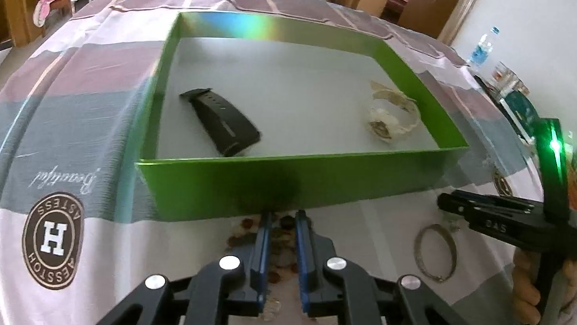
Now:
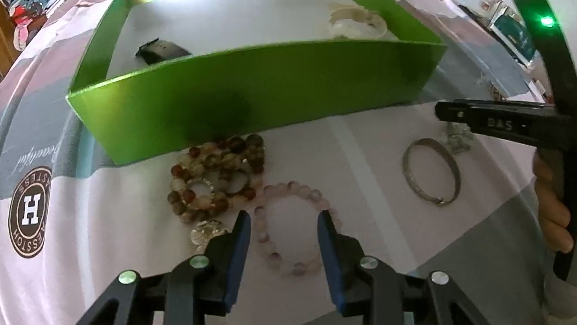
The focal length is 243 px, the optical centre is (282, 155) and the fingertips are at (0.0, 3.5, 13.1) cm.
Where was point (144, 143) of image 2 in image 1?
[195, 207]
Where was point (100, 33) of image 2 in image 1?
[157, 77]
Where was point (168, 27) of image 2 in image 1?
[215, 70]
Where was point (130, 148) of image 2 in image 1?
[181, 209]
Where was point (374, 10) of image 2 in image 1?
[411, 98]
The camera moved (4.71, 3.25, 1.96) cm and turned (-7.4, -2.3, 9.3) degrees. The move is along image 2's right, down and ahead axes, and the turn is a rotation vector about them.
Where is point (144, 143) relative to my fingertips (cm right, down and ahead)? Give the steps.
In image 1: (195, 207)
Lens distortion: too large to triangulate
Depth ≈ 14.1 cm
Right of the camera ≈ -9.1 cm
Down from the camera ≈ -0.7 cm
From the fingertips = (right, down, depth) - fingertips = (-9.1, -0.7, 14.1) - (0.0, 3.5, 13.1) = (-9.1, -4.2, 1.0) cm
Would the fingertips close on that exact spot? no
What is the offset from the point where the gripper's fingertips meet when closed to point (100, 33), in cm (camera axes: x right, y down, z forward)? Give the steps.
In image 1: (157, 77)
Lens distortion: too large to triangulate
Depth ≈ 12.8 cm
Right of the camera ≈ -13.9 cm
Down from the camera ≈ -9.2 cm
From the fingertips = (right, down, depth) - fingertips = (-13.9, -9.2, 12.8) - (0.0, 3.5, 13.1) = (-13.9, -12.7, -0.3) cm
Would the fingertips close on that exact spot? no
